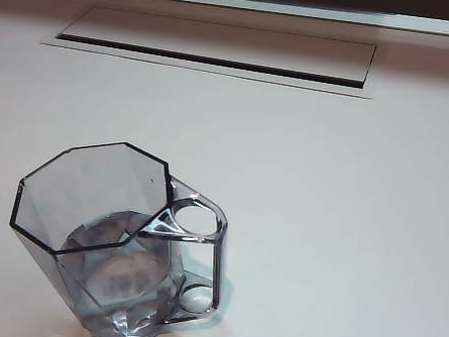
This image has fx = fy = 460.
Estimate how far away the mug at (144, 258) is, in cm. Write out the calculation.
True size ≈ 12.1 cm
Edges: (66, 150), (189, 320)
Size in pixels = √((189 − 66)² + (320 − 150)²) = 210 px
Depth = focal length × true size ÷ size in pixels = 460 × 12.1 ÷ 210 = 26.5 cm
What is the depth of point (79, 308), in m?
0.251
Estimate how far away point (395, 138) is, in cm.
41.3
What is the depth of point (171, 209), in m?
0.225
